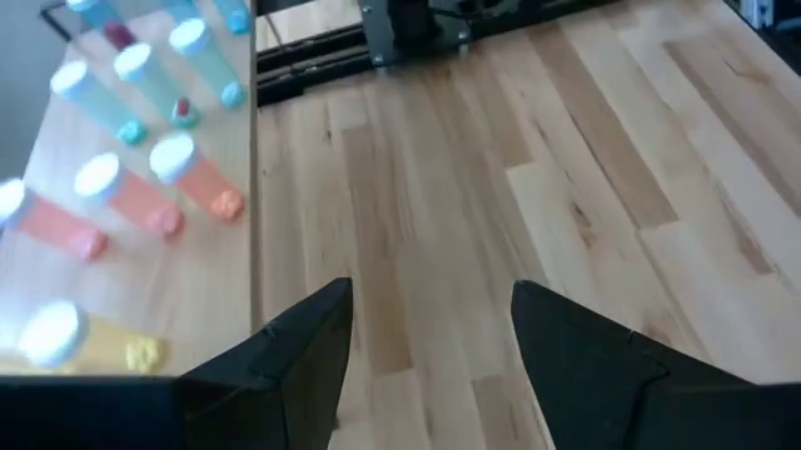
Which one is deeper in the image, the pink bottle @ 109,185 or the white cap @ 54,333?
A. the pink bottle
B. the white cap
A.
